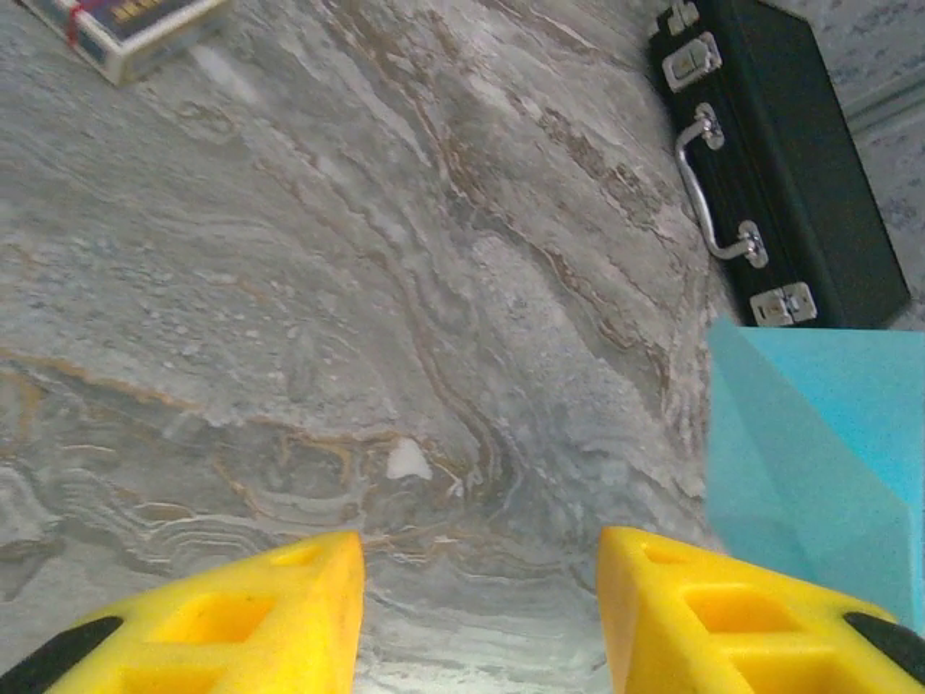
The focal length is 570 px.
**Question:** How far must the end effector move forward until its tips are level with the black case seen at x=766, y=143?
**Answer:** 14.2 inches

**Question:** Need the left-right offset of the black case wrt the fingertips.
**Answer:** right: 8.2 inches

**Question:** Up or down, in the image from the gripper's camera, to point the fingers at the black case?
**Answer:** up

